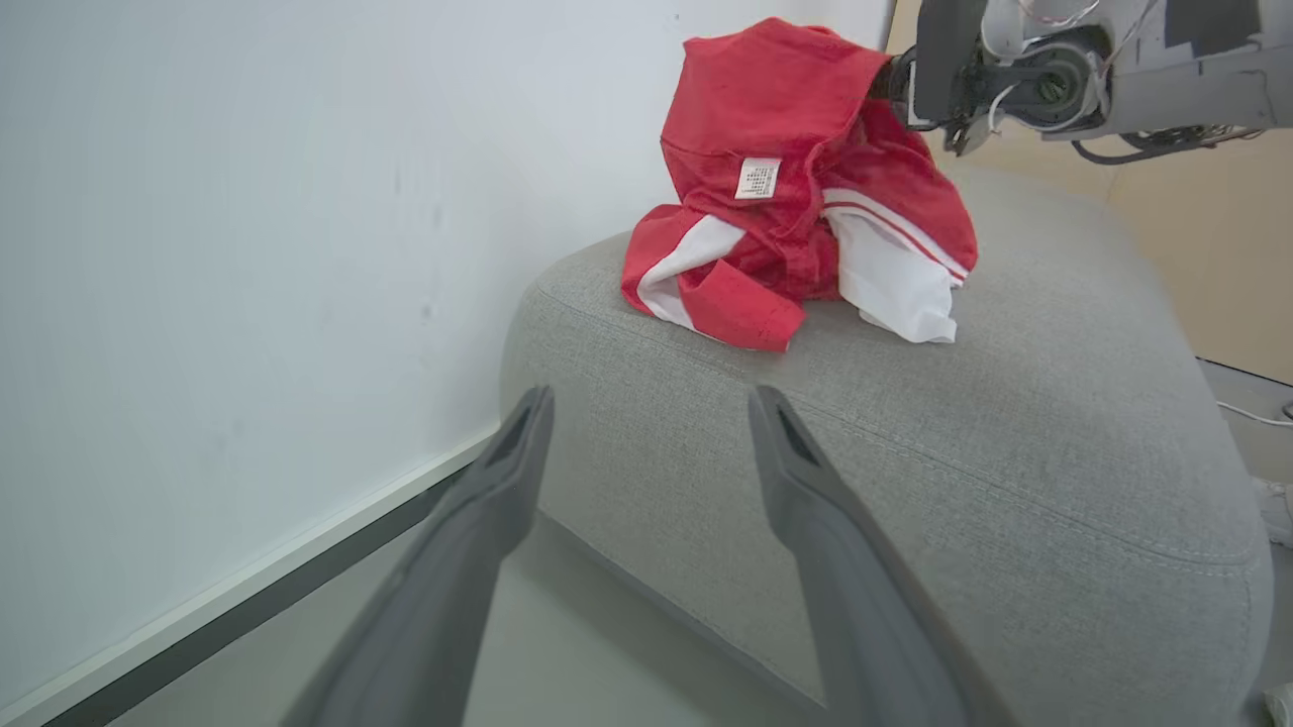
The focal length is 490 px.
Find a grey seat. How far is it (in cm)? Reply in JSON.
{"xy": [1030, 447], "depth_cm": 26.5}
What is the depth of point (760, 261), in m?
0.336
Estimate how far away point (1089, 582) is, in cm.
23.7
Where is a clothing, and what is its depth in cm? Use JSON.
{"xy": [801, 170], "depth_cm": 29.9}
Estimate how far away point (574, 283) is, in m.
0.411
